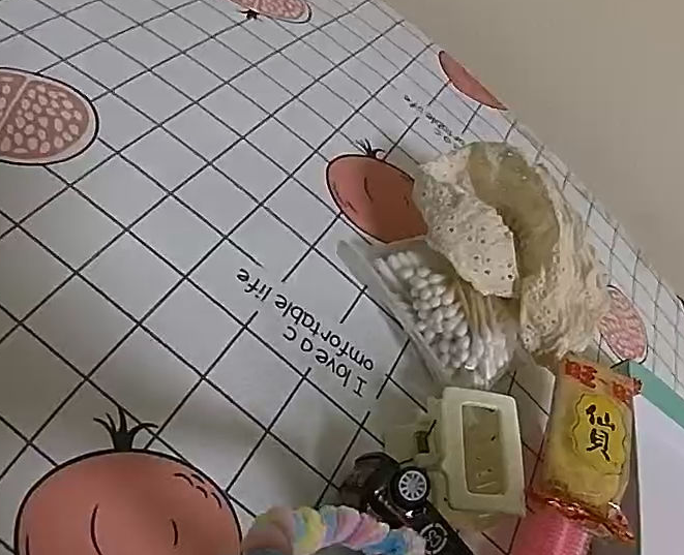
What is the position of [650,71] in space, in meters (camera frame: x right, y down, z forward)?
(0.267, -0.189, 0.484)

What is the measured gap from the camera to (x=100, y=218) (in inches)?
9.18

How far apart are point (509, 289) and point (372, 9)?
0.30m

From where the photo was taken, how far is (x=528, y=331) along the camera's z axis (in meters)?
0.29

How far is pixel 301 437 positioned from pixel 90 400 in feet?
0.26

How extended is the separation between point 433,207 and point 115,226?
13.6 centimetres

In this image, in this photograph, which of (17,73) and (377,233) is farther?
(377,233)

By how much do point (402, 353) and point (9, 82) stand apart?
0.708ft

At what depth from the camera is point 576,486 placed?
23.0 cm

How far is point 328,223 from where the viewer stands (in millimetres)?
302

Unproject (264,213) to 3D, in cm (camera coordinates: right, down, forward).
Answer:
(-3.4, -2.9, 28.2)

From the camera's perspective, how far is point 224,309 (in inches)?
9.46

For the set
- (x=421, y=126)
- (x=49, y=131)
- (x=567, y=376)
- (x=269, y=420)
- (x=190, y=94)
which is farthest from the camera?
(x=421, y=126)

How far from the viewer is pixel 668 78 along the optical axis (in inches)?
18.86

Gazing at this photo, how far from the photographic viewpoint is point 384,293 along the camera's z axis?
0.29m

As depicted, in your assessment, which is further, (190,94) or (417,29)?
(417,29)

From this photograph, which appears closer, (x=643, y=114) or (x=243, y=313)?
(x=243, y=313)

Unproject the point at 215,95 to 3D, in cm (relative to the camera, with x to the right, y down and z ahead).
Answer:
(-6.2, -9.5, 31.3)

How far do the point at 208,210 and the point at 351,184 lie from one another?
90 mm

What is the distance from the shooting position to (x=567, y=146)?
0.54m

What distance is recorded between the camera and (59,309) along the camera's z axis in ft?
0.66

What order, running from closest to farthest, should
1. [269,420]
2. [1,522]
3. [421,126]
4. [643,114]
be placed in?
[1,522] < [269,420] < [421,126] < [643,114]

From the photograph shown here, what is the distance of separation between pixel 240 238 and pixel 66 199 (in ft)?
0.24
